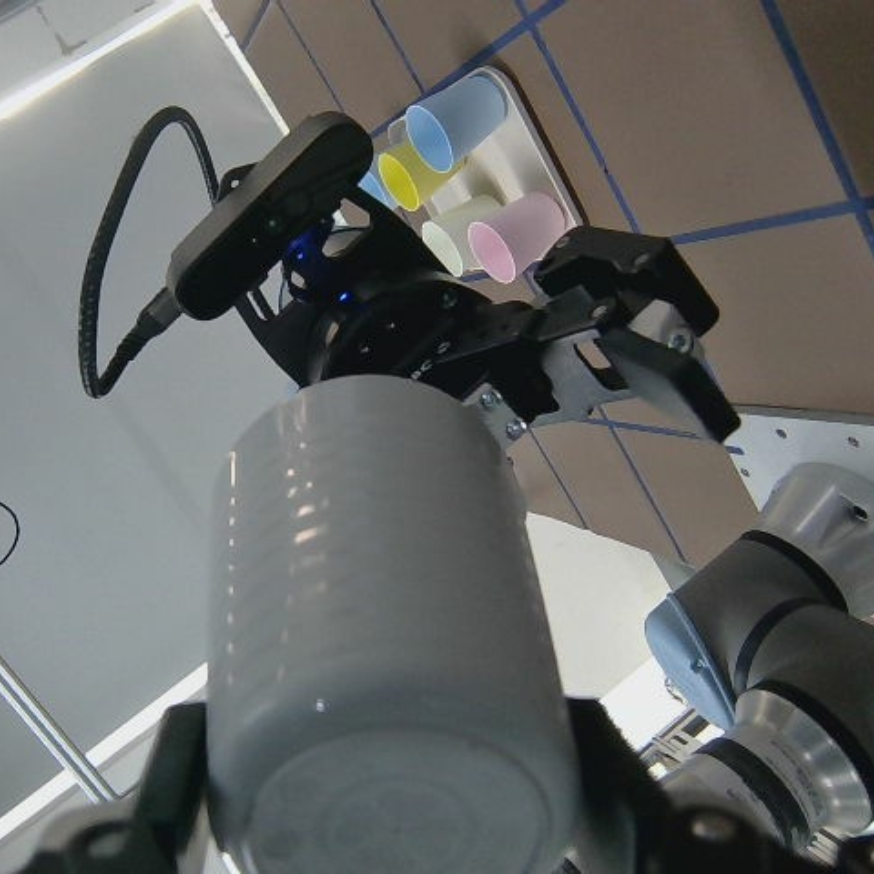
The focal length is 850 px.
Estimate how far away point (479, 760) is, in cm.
12.4
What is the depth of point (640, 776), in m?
0.123
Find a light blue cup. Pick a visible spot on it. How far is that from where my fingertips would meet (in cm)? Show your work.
Where the fingertips would meet: pixel (382, 741), depth ≈ 16.0 cm
Light blue cup: pixel (448, 122), depth ≈ 85.0 cm
Ahead = object depth - fingertip depth = 85.0 - 16.0 = 69.0 cm
Right of the fingertips ≈ 11.7 cm
Down from the fingertips ≈ -37.3 cm
Straight-line distance = sqrt(ahead^2 + right^2 + down^2) = sqrt(69.0^2 + 11.7^2 + (-37.3)^2) = 79.3 cm
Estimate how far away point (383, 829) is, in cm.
13.1
